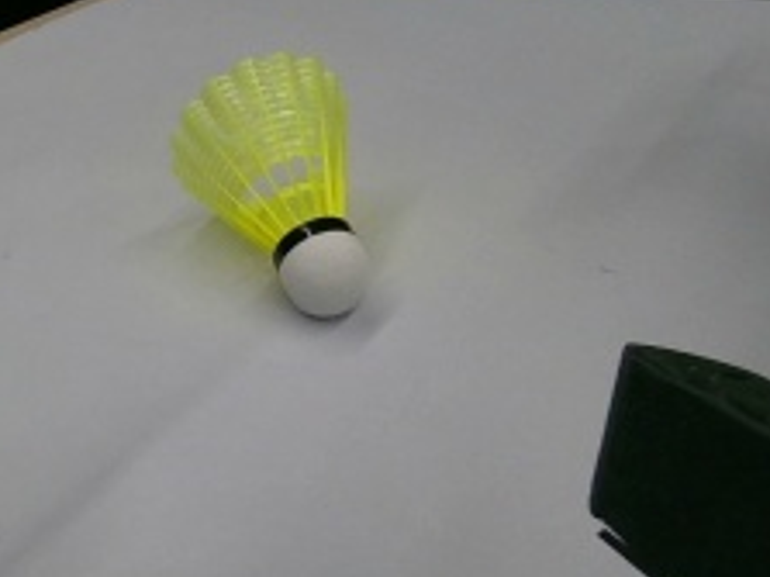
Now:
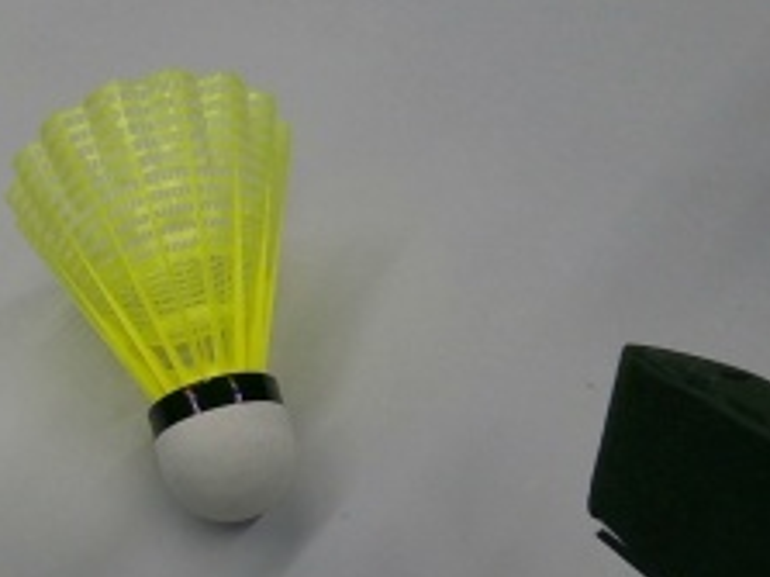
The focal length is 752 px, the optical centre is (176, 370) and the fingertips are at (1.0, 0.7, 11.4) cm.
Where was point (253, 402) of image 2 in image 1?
[340, 234]
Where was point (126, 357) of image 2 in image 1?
[256, 220]
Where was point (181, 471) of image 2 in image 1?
[298, 275]
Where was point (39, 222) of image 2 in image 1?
[196, 150]
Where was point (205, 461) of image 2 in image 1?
[314, 265]
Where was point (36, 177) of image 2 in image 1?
[196, 120]
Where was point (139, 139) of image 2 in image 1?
[265, 90]
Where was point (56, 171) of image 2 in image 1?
[212, 113]
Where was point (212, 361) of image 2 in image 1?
[313, 209]
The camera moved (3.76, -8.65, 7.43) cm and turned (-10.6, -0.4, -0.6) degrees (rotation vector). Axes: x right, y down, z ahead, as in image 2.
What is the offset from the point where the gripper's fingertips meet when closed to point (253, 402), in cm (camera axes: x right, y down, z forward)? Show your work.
In image 1: (340, 234)
Lens distortion: small
Without the rotation = (340, 234) rotated by (10.6, 0.4, 0.6) degrees = (357, 85)
Disparity in y = 85 - 402 = -317 px
Pixels from centre = 85 - 370 = -285 px
Depth = (focal length * move down - pixels from centre * move ahead) / disparity = (752 * (-8.65) - (-285) * 7.43) / (-317) = (-6504.8 - (-2117.55)) / (-317) = -4387.25 / (-317) = 13.8 cm
Right of the camera = (x - centre x) * depth / focal length = (253 - 176) * 13.8 / 752 = 1.4 cm
Down from the camera = (y - centre y) * depth / focal length = (402 - 370) * 13.8 / 752 = 0.6 cm
From the fingertips = (right, down, depth) - fingertips = (1.4, 0.6, 13.8) - (1.0, 0.7, 11.4) = (0.4, -0.1, 2.4) cm
Would closing now pinch that exact spot? no
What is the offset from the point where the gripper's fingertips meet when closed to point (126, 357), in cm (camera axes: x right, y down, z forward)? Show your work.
In image 1: (256, 220)
Lens distortion: small
Without the rotation = (256, 220) rotated by (10.6, 0.4, 0.6) degrees = (268, 69)
Disparity in y = 69 - 357 = -288 px
Pixels from centre = 69 - 370 = -301 px
Depth = (focal length * move down - pixels from centre * move ahead) / disparity = (752 * (-8.65) - (-301) * 7.43) / (-288) = (-6504.8 - (-2236.43)) / (-288) = -4268.37 / (-288) = 14.8 cm
Right of the camera = (x - centre x) * depth / focal length = (126 - 176) * 14.8 / 752 = -1.0 cm
Down from the camera = (y - centre y) * depth / focal length = (357 - 370) * 14.8 / 752 = -0.3 cm
From the fingertips = (right, down, depth) - fingertips = (-1.0, -0.3, 14.8) - (1.0, 0.7, 11.4) = (-2.0, -1.0, 3.4) cm
Would closing now pinch that exact spot? no
